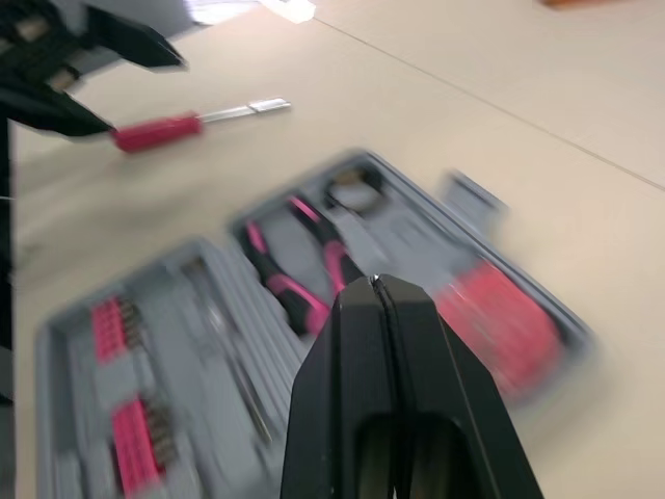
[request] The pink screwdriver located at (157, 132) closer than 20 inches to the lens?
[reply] Yes.
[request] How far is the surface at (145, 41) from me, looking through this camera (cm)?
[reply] 28 centimeters.
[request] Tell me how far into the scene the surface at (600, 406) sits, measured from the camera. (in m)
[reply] 0.17 meters.
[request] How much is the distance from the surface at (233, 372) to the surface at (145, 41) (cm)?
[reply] 23 centimeters.
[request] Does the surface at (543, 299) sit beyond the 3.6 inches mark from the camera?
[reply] Yes.
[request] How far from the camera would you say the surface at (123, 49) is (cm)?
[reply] 29 centimeters.
